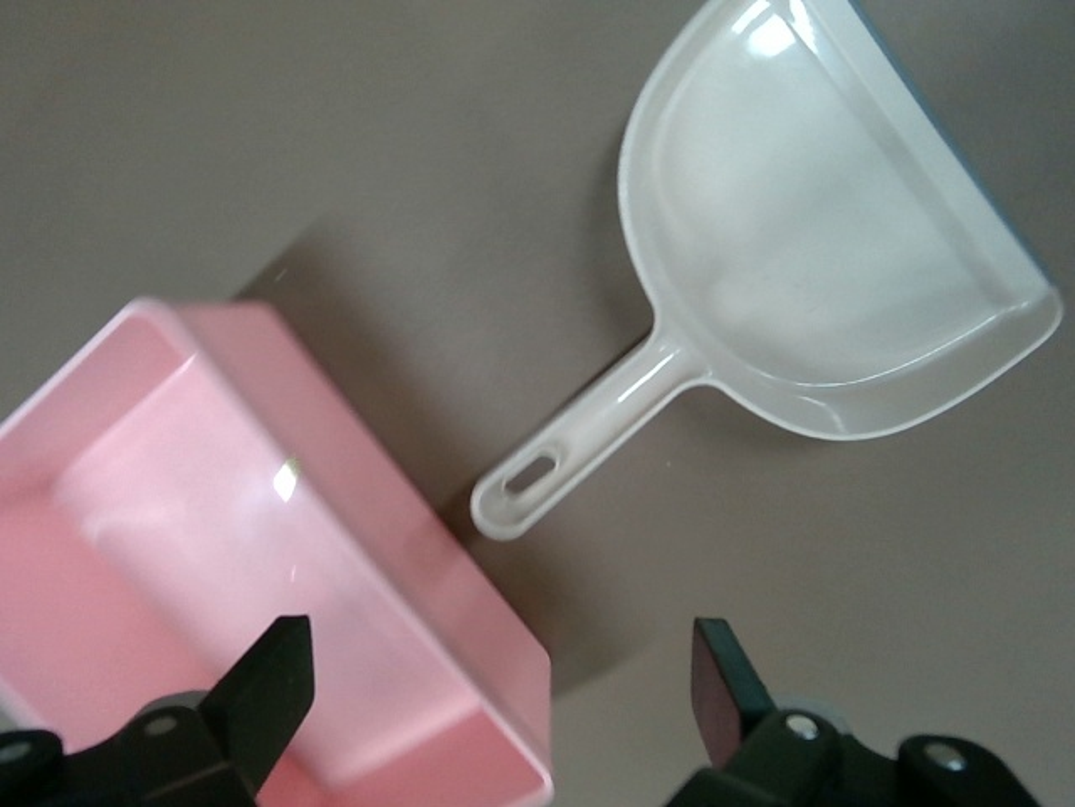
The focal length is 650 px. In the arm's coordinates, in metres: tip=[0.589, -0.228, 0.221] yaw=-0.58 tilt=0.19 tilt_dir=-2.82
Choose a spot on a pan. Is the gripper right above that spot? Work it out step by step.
Pan: at (833, 276)
Going straight down, the gripper lands at: (561, 454)
Offset right in the picture: about 0.142 m
Offset up in the picture: about 0.084 m
Picture right, in the arm's axes = (cos(yaw), sin(yaw)) = (cos(-0.58), sin(-0.58)) = (0.836, -0.548)
Picture up, in the arm's axes = (-sin(yaw), cos(yaw)) = (0.548, 0.836)
Move = offset right * picture right + offset up * picture up = 0.142 * (0.836, -0.548) + 0.084 * (0.548, 0.836) = (0.165, -0.008) m
New position = tip + move = (0.589, -0.228) + (0.165, -0.008) = (0.754, -0.236) m
Distance to move = sqrt(0.165^2 + (-0.008)^2) = 0.165 m
Lined up (within 0.02 m)? 0.165 >= 0.02, so no
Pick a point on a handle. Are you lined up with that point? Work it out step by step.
Handle: at (610, 411)
Going straight down, the gripper lands at: (561, 454)
Offset right in the picture: about 0.025 m
Offset up in the picture: about 0.021 m
Picture right, in the arm's axes = (cos(yaw), sin(yaw)) = (cos(-0.58), sin(-0.58)) = (0.836, -0.548)
Picture up, in the arm's axes = (-sin(yaw), cos(yaw)) = (0.548, 0.836)
Move = offset right * picture right + offset up * picture up = 0.025 * (0.836, -0.548) + 0.021 * (0.548, 0.836) = (0.032, 0.004) m
New position = tip + move = (0.589, -0.228) + (0.032, 0.004) = (0.621, -0.224) m
Distance to move = sqrt(0.032^2 + 0.004^2) = 0.032 m
Lined up (within 0.02 m)? 0.032 >= 0.02, so no
